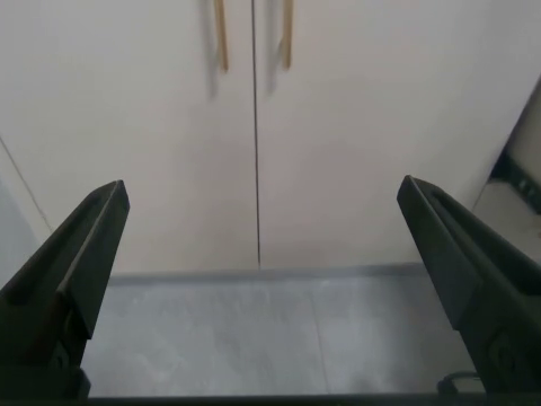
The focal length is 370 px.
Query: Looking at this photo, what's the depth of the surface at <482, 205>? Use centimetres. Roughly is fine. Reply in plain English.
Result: The camera sees the surface at <482, 205> at a depth of 71 cm.
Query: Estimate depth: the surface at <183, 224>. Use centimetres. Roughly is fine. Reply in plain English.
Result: The depth of the surface at <183, 224> is 69 cm.
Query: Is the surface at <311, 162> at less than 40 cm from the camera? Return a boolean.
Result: false
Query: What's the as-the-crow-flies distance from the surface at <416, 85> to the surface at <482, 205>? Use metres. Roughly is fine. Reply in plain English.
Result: The distance from the surface at <416, 85> to the surface at <482, 205> is 0.30 m.
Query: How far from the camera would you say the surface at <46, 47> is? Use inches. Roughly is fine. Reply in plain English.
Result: The z-distance from the camera to the surface at <46, 47> is 18 in.
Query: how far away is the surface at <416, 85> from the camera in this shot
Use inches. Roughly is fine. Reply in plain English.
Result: The distance from the camera to the surface at <416, 85> is 22 in.
